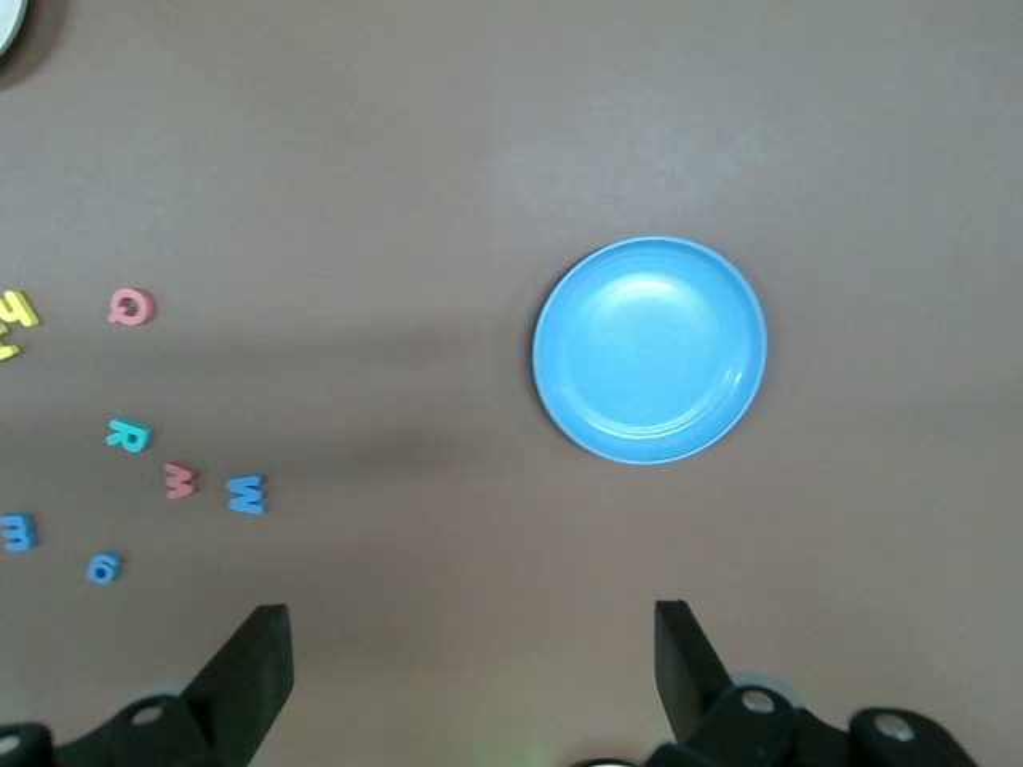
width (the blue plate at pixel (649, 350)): 7.8 in
